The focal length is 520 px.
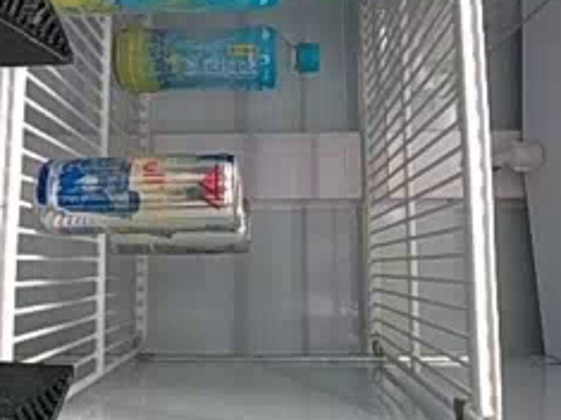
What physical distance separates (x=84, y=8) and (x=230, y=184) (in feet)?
0.544

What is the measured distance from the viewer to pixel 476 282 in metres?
0.299

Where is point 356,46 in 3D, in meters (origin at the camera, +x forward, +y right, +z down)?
(0.673, 0.097, -0.211)

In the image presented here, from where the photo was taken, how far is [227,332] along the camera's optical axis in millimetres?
639

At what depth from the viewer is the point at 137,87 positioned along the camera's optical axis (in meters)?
0.522

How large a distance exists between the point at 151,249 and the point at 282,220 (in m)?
0.207

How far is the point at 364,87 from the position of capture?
0.654m

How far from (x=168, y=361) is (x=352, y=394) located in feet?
0.801

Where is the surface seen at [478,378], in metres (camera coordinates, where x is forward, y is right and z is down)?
(0.292, 0.110, 0.094)

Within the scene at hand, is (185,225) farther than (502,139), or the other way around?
(502,139)

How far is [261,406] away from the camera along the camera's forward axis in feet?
1.285

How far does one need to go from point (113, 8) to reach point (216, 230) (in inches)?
6.86

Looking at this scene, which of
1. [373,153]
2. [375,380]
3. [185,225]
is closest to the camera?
[185,225]

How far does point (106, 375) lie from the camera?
1.633ft

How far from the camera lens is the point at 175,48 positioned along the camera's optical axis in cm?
50.5

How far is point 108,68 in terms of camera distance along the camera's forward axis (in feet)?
1.580

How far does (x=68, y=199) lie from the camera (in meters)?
0.335

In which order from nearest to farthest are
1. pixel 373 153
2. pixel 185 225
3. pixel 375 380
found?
1. pixel 185 225
2. pixel 375 380
3. pixel 373 153

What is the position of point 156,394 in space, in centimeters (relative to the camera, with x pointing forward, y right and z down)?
(42.5, -10.3, 15.4)

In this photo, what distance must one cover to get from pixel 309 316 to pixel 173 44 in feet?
1.163

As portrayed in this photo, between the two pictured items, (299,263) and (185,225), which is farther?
(299,263)

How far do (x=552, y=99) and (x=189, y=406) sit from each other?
49.9cm

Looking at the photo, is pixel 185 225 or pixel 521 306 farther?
pixel 521 306
